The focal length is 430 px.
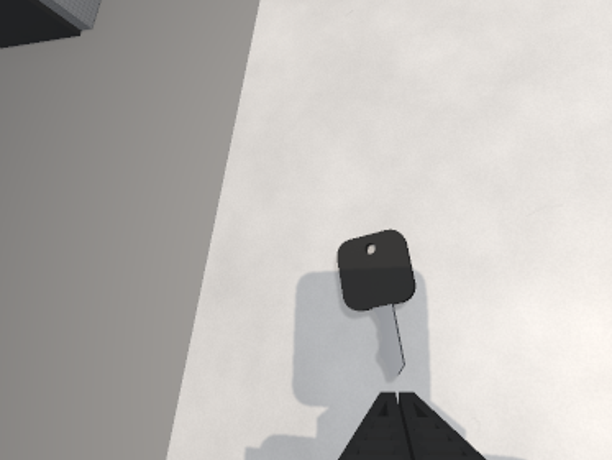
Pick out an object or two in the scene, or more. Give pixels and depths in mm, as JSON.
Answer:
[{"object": "key", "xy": [378, 285], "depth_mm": 154}]

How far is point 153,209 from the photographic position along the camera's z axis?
110.0 cm

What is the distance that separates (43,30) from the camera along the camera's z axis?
1.414 metres

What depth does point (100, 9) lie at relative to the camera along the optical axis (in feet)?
4.597

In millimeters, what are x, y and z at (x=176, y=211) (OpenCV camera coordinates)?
(-302, -46, 1066)

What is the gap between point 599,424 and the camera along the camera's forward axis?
11.8 centimetres

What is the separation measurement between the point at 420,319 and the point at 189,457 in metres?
0.106

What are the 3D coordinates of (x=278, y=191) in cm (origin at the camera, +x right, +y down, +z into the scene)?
(-1.1, -1.7, 18.7)

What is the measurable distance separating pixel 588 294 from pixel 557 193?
0.035 meters

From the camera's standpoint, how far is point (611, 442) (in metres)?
0.116

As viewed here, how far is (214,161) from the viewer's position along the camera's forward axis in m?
1.052

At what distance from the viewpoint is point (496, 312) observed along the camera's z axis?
13.8 centimetres

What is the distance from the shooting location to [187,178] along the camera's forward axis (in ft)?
3.529
